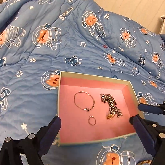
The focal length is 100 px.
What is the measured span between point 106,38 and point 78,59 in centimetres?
16.7

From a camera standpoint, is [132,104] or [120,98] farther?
[120,98]

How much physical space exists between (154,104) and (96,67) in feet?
0.885

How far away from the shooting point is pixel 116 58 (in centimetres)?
41.8

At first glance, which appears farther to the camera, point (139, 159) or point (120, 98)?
point (120, 98)

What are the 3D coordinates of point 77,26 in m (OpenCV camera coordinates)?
(-0.027, -0.217, 0.333)

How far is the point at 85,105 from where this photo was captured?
228 mm

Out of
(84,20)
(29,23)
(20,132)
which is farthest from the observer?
(84,20)

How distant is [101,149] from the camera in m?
0.163

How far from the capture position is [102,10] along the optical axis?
0.387 meters

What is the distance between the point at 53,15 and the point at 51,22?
0.091 feet

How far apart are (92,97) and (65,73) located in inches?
3.60

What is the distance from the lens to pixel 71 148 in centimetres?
15.2

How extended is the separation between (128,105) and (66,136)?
19.4cm

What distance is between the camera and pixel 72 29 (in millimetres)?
328

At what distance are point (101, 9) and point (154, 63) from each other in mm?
420

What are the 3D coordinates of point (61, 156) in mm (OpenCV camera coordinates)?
(-45, 133, 136)

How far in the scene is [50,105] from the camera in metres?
0.202

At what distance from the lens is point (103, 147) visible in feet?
0.552

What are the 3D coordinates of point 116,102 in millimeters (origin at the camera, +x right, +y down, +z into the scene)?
(97, 57, 257)

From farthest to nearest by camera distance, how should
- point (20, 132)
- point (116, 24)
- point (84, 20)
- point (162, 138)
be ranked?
point (116, 24) > point (84, 20) > point (20, 132) > point (162, 138)

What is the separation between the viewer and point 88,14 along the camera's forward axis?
0.308 m

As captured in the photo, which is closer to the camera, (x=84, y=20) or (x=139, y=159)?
(x=139, y=159)
